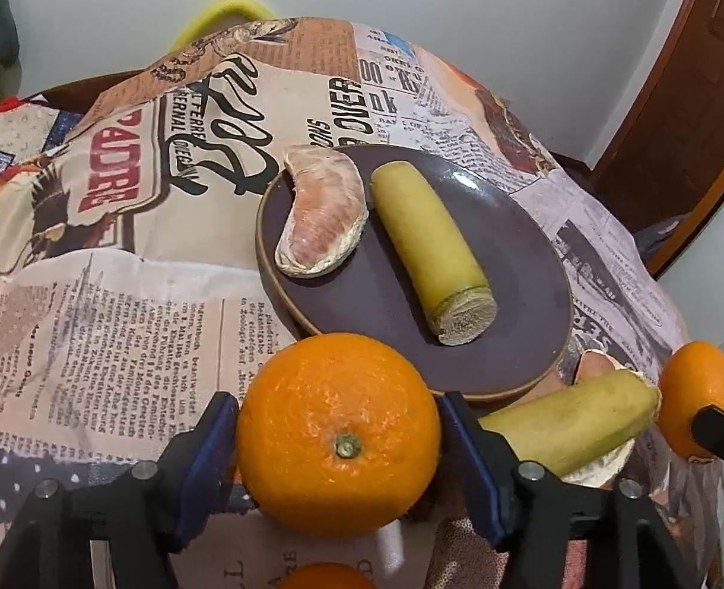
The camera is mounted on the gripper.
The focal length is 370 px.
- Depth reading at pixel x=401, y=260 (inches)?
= 8.0
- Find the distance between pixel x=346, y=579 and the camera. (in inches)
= 3.4
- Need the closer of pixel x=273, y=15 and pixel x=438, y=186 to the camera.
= pixel x=438, y=186
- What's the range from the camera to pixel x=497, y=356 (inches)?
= 7.1
